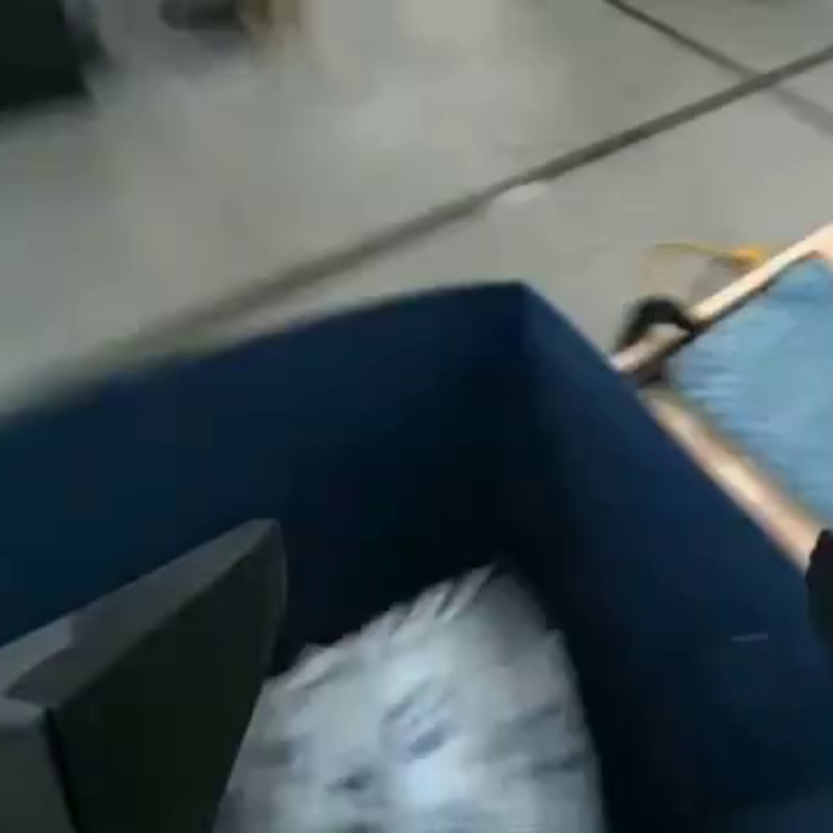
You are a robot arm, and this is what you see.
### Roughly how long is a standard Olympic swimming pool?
50 metres

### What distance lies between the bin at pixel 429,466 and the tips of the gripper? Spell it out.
thirty-two centimetres

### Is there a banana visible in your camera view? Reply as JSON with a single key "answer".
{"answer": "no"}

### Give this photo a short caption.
Blurry view into a dark blue bin

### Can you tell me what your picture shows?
It is a motion-blurred view of a deep, dark blue container with a crinkled whitish item inside, standing on a grey floor beside something light blue with a pale frame.

